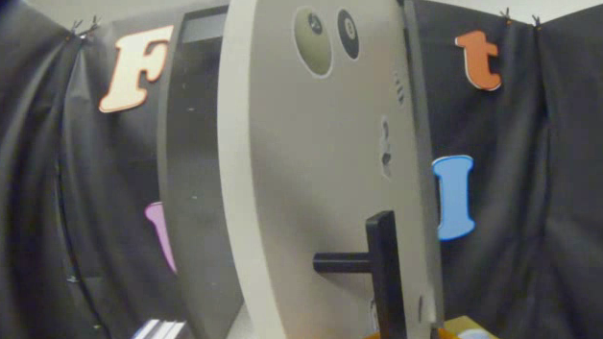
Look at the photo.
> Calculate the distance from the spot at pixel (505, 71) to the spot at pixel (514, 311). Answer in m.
1.098
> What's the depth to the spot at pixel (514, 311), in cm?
89.5
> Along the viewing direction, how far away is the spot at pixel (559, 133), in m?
0.884
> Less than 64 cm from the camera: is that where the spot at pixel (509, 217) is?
no
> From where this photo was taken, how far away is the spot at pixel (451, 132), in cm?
92.0
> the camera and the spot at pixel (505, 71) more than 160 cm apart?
no
